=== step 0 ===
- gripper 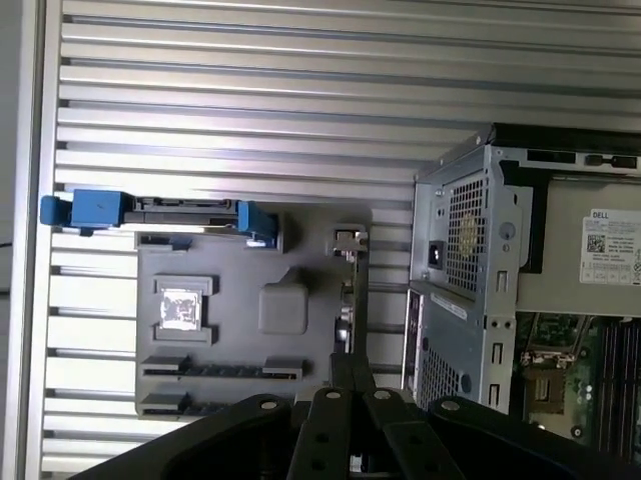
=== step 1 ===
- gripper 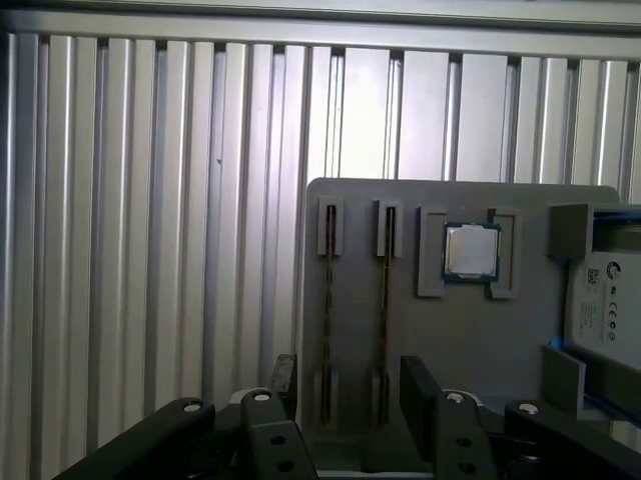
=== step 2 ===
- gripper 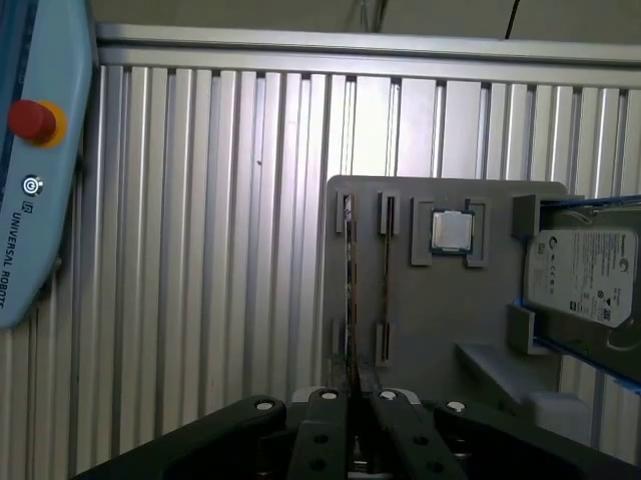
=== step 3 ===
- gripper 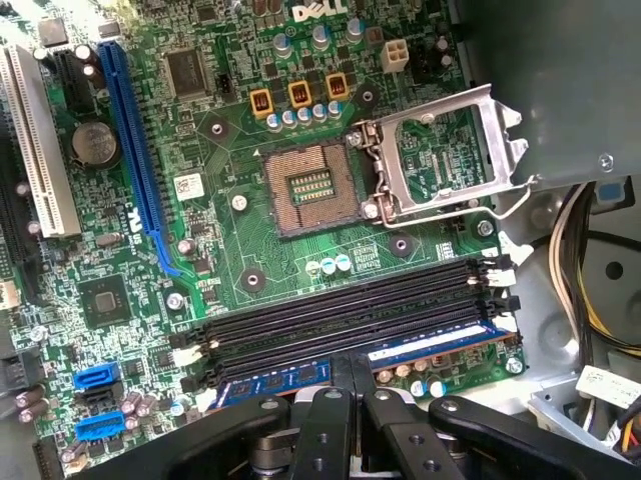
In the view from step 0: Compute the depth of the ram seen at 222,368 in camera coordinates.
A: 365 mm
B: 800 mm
A
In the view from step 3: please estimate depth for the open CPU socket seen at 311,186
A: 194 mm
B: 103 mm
A
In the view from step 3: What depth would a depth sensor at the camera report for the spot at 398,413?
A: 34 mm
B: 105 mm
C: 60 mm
B
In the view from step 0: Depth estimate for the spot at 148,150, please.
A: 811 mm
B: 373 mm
B
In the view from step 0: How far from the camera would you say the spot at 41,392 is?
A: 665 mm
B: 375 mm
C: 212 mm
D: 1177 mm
B
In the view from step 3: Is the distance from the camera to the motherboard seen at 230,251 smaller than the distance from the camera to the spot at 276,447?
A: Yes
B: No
B
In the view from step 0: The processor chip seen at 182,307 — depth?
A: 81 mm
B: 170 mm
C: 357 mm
C
